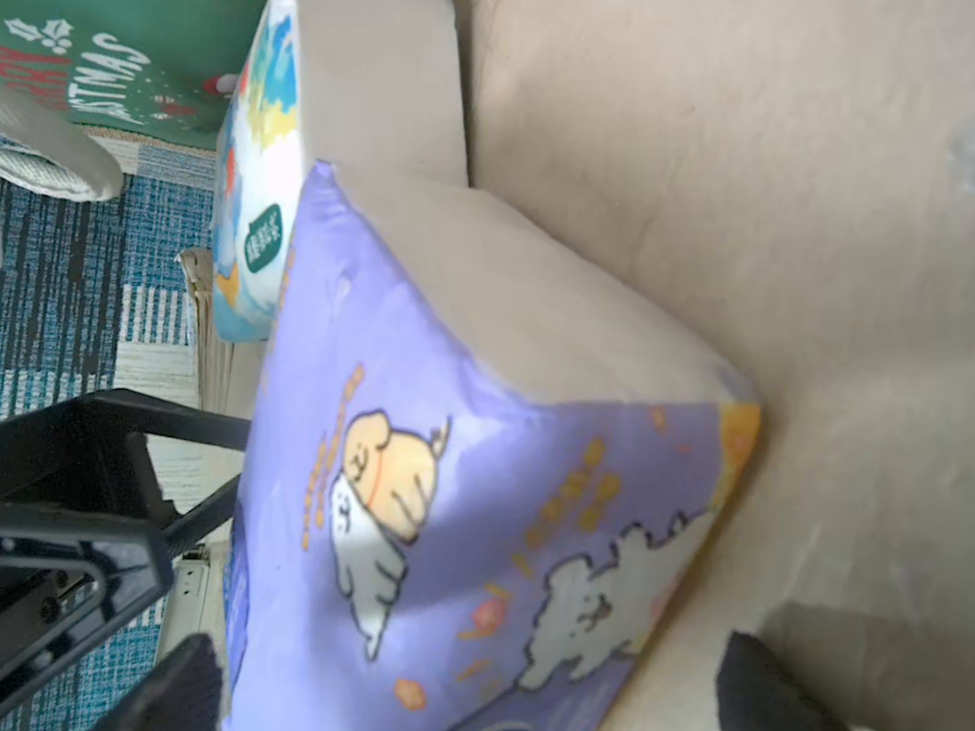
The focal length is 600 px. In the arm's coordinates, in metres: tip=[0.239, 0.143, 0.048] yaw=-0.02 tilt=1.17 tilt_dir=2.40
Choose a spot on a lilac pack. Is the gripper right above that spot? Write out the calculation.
Lilac pack: at (500, 442)
Spot straight below the gripper: (474, 670)
Offset right in the image ≈ 0.025 m
Offset up in the image ≈ 0.033 m
Image right, in the arm's axes = (cos(yaw), sin(yaw)) = (cos(-0.02), sin(-0.02)) = (1.000, -0.020)
Image up, in the arm's axes = (-sin(yaw), cos(yaw)) = (0.020, 1.000)
Move = offset right × image right + offset up × image up = 0.025 × (1.000, -0.020) + 0.033 × (0.020, 1.000) = (0.026, 0.033) m
Goal = tip + move = (0.239, 0.143) + (0.026, 0.033) = (0.265, 0.176) m
Length of the move = √(0.026² + 0.033²) = 0.042 m
Lined up (within 0.02 m)? 0.042 ≥ 0.02, so no
